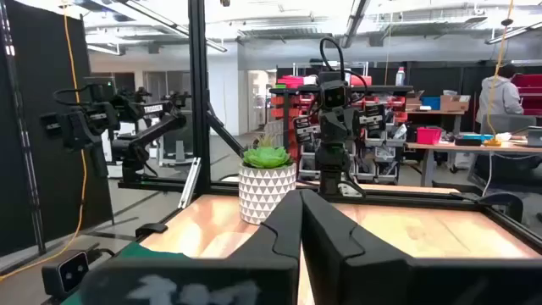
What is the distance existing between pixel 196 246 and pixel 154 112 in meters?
0.563

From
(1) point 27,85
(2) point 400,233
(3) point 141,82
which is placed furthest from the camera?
(3) point 141,82

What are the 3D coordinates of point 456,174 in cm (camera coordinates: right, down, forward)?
(230.2, 25.2, 340.4)

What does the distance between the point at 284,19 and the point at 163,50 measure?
7.204 ft

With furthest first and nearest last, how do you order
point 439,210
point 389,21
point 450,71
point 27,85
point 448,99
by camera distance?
point 389,21 → point 450,71 → point 448,99 → point 27,85 → point 439,210

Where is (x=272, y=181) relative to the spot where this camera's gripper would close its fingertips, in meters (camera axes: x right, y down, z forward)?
(-0.011, 0.038, 0.463)

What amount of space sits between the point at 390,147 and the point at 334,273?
234.6 centimetres

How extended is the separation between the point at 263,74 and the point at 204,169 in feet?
14.496

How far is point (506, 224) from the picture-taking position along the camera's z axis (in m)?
0.574

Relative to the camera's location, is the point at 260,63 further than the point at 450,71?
Yes

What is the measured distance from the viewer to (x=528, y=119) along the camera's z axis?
2.391m

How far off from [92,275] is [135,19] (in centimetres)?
537.2

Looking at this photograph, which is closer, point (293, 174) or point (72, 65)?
point (293, 174)

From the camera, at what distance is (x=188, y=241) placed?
1.726 ft

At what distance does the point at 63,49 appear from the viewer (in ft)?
6.997

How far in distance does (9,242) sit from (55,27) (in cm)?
160.6

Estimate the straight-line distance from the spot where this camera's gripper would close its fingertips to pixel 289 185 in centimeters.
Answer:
48.9

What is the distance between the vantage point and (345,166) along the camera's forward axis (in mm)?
707

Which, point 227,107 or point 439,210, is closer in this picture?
point 439,210

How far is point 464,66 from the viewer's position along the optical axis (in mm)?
4089

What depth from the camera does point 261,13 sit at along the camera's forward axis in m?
4.522

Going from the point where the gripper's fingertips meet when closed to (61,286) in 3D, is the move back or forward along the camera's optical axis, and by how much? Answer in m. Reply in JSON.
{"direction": "forward", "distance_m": 0.248}

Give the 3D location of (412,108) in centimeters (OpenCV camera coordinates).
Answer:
(172.4, -56.7, 338.1)

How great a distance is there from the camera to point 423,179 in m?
2.875

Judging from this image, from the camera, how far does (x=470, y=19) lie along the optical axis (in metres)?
4.193

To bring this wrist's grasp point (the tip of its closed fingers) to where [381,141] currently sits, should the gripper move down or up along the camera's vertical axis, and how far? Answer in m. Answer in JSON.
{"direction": "up", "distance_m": 0.127}

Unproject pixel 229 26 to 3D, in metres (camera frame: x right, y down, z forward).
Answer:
(-0.771, -2.266, 4.843)
